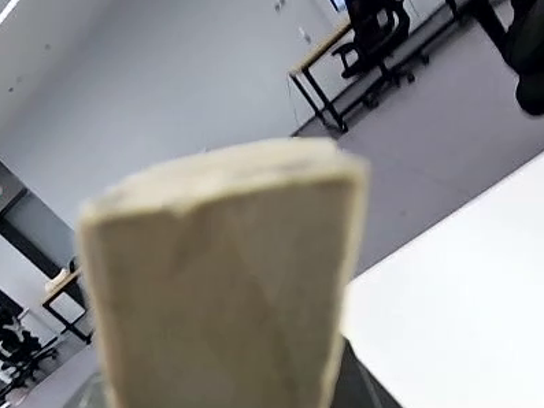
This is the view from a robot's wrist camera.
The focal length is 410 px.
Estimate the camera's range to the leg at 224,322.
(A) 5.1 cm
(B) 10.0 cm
A
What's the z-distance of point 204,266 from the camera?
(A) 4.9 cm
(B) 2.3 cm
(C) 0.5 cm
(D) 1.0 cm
A
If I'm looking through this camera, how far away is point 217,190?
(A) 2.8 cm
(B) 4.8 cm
B
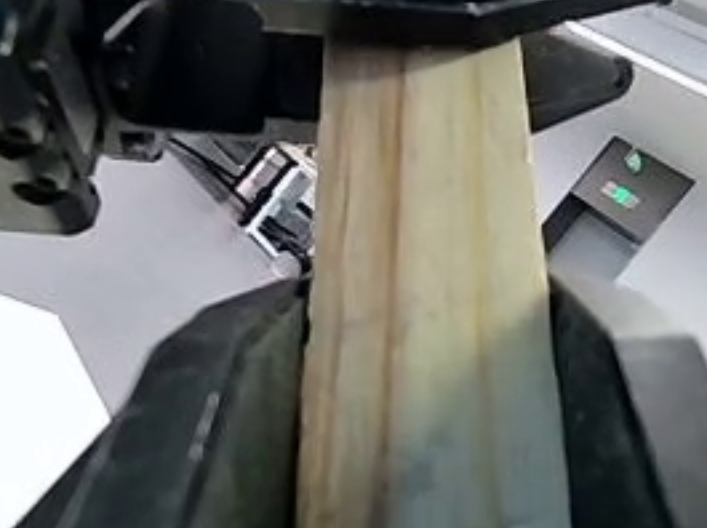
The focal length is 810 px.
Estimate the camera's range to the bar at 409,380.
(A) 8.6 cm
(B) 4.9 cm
A
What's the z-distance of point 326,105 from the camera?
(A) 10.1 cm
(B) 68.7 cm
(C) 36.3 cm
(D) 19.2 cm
A
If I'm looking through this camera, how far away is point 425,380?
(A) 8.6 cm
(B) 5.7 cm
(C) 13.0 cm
A
